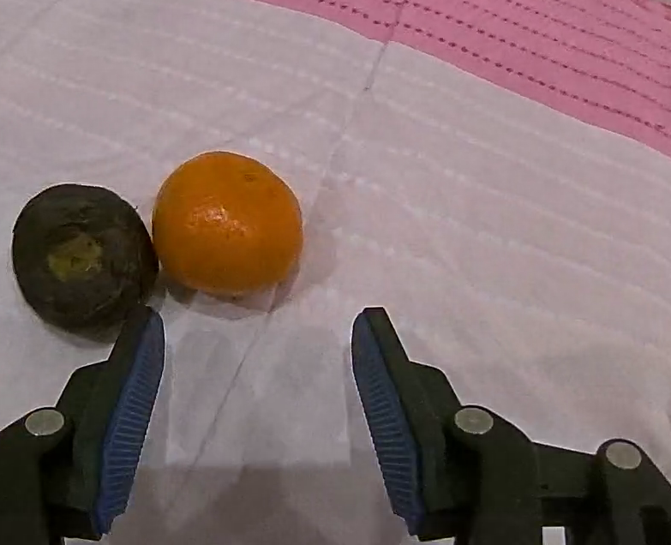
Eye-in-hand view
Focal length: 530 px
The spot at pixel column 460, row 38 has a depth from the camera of 0.213 m.
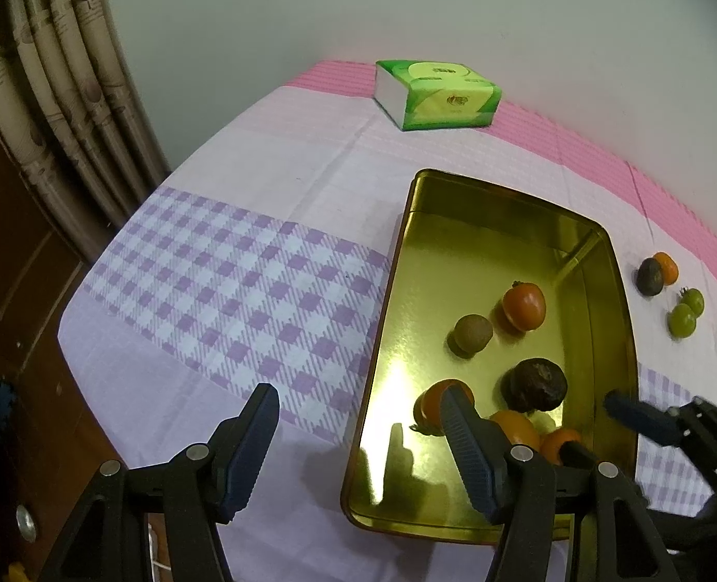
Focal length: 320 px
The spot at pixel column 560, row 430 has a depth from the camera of 0.151 m.
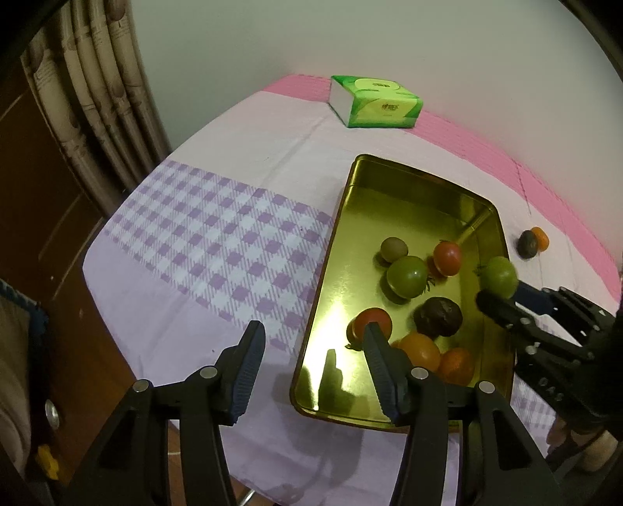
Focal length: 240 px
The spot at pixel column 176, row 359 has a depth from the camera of 0.165 m.
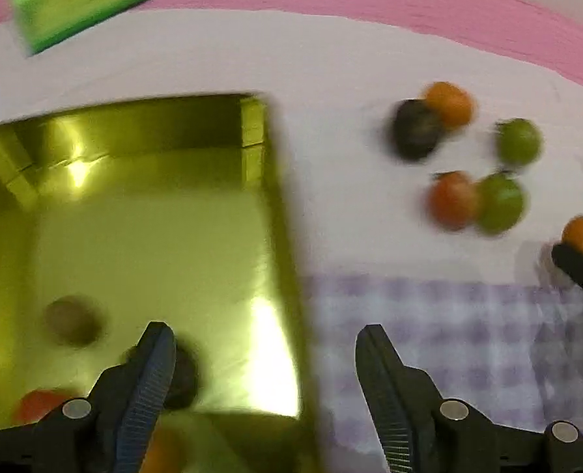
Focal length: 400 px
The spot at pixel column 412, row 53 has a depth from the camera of 0.314 m.
